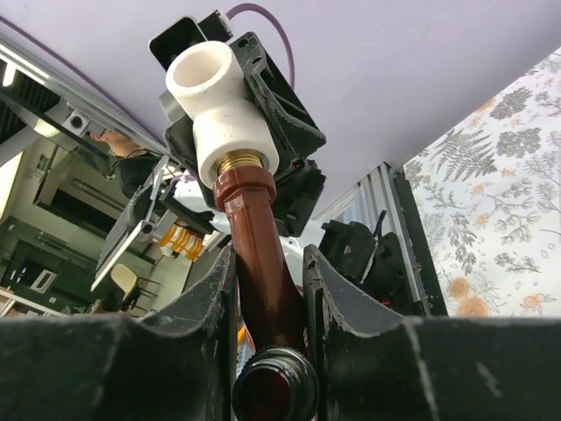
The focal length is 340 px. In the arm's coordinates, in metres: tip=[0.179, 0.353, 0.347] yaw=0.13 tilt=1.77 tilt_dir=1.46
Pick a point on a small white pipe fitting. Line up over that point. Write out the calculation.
Small white pipe fitting: pixel (221, 120)
Where the gripper would land: (274, 252)
Error right in the picture ≈ 0.018 m (as if seen from straight overhead; perspective puts the point's pixel left of the landing spot)
Error up in the picture ≈ 0.042 m
Picture right, in the arm's axes = (cos(yaw), sin(yaw)) = (cos(0.13), sin(0.13)) = (0.992, 0.130)
Picture up, in the arm's axes = (-sin(yaw), cos(yaw)) = (-0.130, 0.992)
Move = error right × picture right + error up × picture up = 0.018 × (0.992, 0.130) + 0.042 × (-0.130, 0.992) = (0.012, 0.044) m
Target = tip + move = (0.179, 0.353) + (0.012, 0.044) = (0.191, 0.397) m
Length of the move = √(0.012² + 0.044²) = 0.046 m
Lined up to begin with (within 0.02 m)? 0.046 ≥ 0.02, so no
